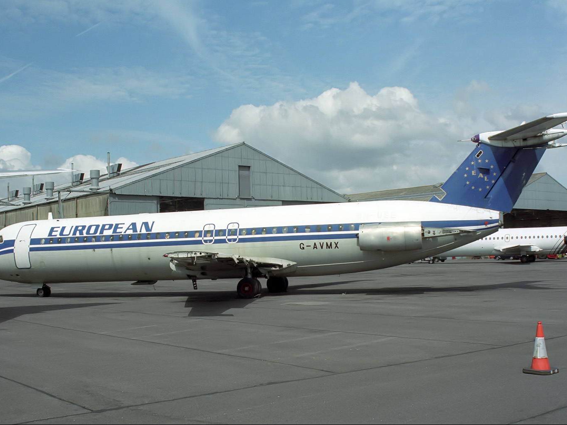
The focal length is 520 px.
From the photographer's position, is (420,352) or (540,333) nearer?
(540,333)

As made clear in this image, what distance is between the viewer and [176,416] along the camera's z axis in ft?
18.1

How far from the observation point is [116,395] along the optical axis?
6466mm

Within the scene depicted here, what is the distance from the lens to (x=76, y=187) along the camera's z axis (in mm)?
50499

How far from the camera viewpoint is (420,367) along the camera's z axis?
7.54 meters

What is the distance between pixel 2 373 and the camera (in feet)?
25.8

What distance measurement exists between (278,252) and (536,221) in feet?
231

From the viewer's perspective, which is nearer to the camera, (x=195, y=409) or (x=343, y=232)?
(x=195, y=409)

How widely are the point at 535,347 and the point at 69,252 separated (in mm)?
19144

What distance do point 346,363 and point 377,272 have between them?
3221 cm

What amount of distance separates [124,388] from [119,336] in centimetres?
480

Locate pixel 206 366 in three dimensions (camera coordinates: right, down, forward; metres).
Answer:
(-1.20, 2.38, 8.05)

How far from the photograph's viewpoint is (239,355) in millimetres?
8869

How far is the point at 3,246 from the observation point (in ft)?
74.0

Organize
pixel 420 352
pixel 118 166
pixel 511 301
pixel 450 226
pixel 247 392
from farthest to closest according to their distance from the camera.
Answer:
pixel 118 166 → pixel 450 226 → pixel 511 301 → pixel 420 352 → pixel 247 392

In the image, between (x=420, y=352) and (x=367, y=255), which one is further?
(x=367, y=255)

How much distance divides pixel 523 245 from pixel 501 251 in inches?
80.2

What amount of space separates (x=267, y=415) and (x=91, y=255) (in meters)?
17.7

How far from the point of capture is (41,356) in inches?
361

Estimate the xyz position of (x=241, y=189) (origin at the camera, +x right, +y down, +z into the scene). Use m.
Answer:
(-3.43, -1.84, 42.09)

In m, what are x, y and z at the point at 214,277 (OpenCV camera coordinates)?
(-2.62, 2.47, 19.85)

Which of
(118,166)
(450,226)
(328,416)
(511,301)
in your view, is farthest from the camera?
(118,166)

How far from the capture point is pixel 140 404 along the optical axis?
6.03 m
